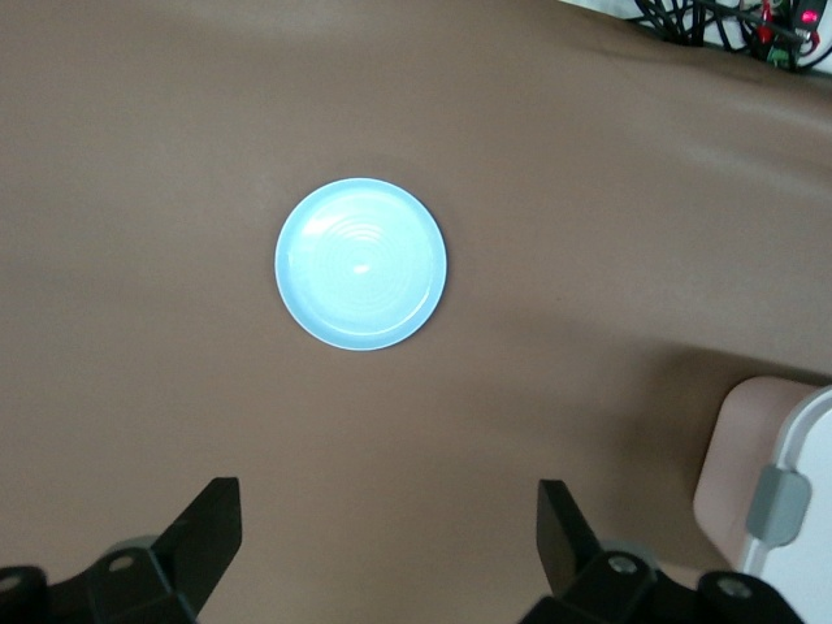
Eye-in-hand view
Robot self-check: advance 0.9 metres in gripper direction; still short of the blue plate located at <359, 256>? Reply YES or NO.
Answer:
NO
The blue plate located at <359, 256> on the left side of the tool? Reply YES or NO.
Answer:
YES
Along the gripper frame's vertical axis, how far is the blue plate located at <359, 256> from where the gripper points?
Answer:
0.094 metres up
